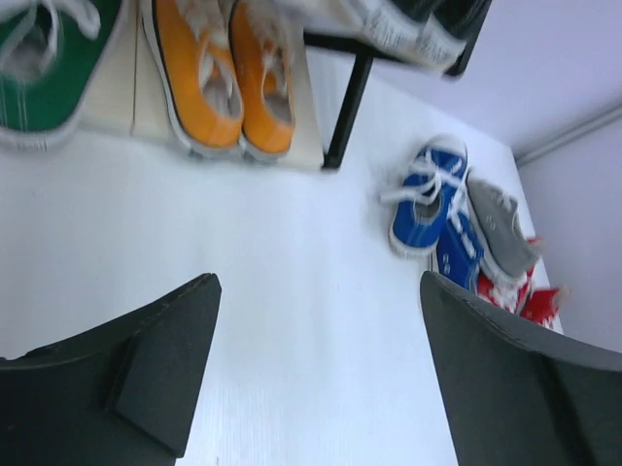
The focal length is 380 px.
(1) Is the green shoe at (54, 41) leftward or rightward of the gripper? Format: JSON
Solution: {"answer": "left"}
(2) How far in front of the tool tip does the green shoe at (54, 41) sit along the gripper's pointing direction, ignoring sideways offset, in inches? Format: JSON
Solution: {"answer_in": 8.3}
